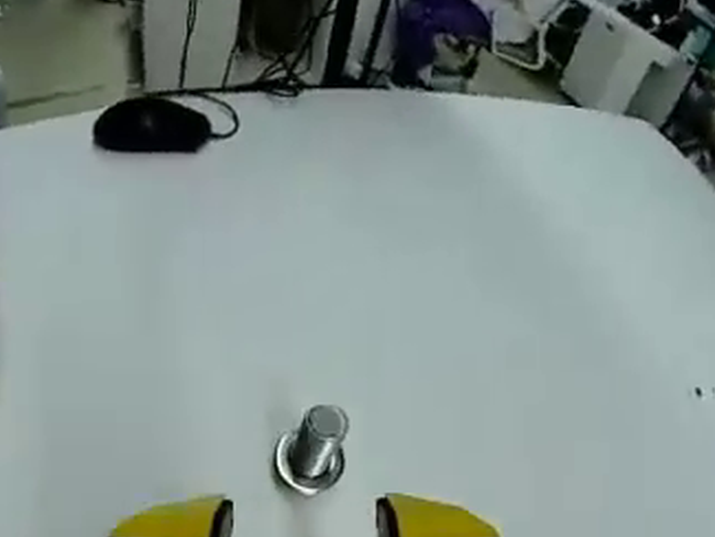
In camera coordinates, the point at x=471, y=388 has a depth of 11.6 inches.
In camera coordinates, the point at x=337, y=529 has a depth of 8.5 inches.
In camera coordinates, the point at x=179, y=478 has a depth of 8.3 inches.
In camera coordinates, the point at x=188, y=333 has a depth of 10.8 inches.
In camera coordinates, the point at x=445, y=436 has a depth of 10.5 inches.
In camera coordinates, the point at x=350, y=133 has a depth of 18.7 inches.
